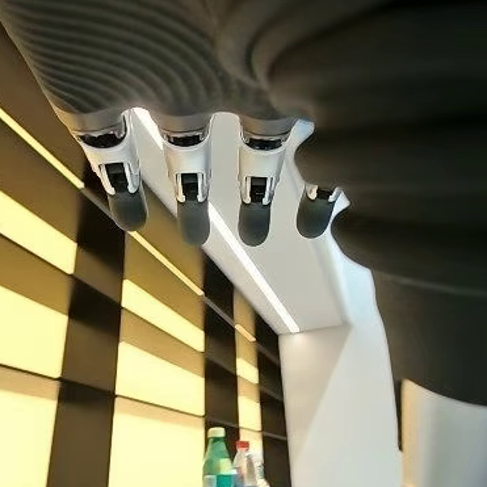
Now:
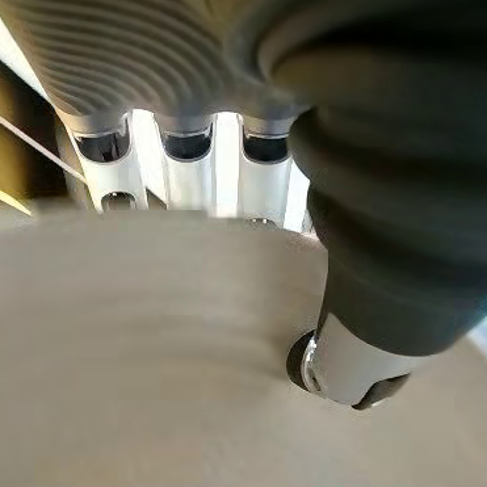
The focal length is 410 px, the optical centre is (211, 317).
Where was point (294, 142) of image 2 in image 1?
on the gripper
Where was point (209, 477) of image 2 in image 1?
out of view
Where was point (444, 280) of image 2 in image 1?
on the gripper
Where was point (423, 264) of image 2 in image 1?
on the gripper
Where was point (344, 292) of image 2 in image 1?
on the gripper
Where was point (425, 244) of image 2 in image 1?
on the gripper
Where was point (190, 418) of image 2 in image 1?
out of view
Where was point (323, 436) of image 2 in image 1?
out of view
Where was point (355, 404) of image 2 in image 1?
on the gripper
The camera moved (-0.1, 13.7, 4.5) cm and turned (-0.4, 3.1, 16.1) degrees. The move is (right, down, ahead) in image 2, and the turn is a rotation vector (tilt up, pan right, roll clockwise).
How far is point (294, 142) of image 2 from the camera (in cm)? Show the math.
Match in image 1: it moves with the camera, so can't triangulate
Depth by eye ≈ 7.0 cm
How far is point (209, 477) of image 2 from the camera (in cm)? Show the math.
Match in image 1: out of view, so can't triangulate
Depth by eye ≈ 12.1 cm
